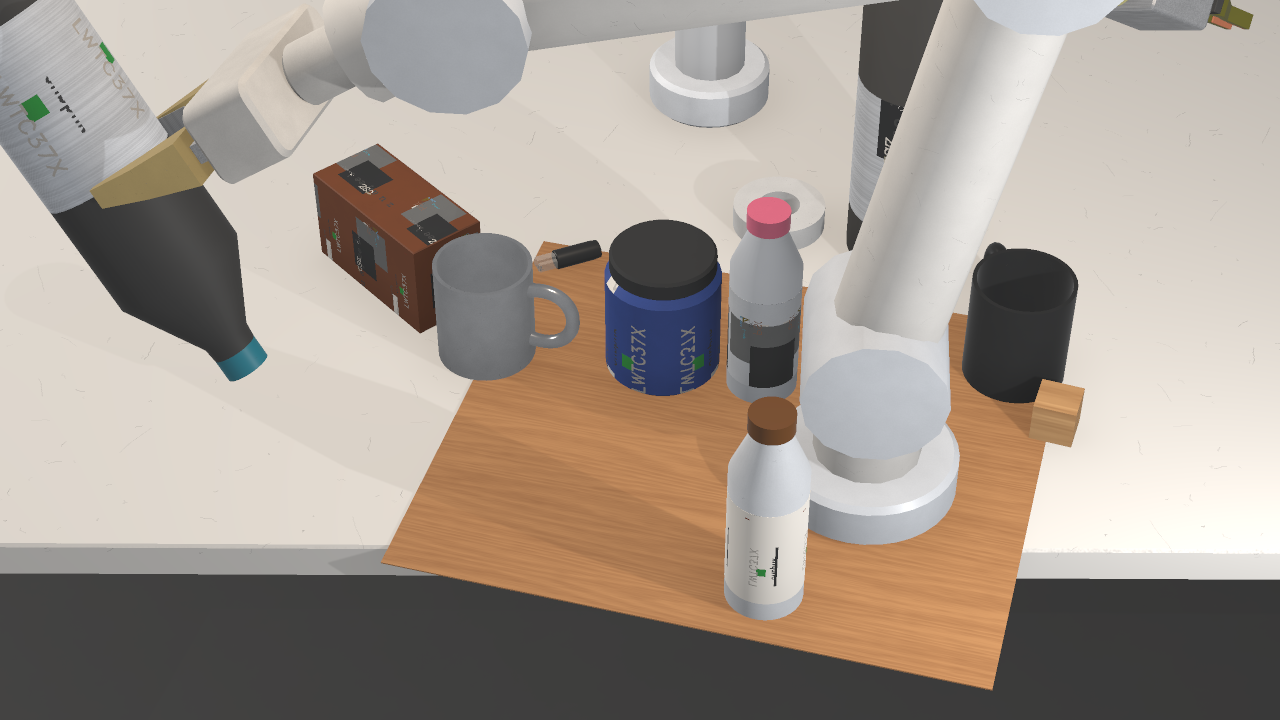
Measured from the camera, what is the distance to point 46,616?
2.696 meters

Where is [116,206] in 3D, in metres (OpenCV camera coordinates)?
(-0.320, -0.094, 1.396)

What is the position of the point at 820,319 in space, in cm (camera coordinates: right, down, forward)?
(11.5, -2.6, 145.9)

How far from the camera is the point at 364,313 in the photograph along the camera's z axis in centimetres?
169.4

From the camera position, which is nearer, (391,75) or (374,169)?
(391,75)

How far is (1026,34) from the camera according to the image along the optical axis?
1.270m

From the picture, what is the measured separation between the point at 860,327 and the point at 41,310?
2.109 ft

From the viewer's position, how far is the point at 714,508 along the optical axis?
1.537 metres

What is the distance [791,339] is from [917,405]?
0.171 m

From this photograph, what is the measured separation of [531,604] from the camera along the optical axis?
2709 millimetres

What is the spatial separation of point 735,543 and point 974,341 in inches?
11.05

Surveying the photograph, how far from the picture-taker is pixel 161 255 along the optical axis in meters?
1.411

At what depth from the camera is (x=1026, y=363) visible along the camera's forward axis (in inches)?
62.66

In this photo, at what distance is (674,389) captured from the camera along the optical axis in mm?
1611

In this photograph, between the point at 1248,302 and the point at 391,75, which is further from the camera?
the point at 1248,302

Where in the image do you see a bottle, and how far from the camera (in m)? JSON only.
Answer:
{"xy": [764, 305], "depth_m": 1.557}

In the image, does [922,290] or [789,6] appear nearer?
[789,6]

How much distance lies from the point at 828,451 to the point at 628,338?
0.571 ft
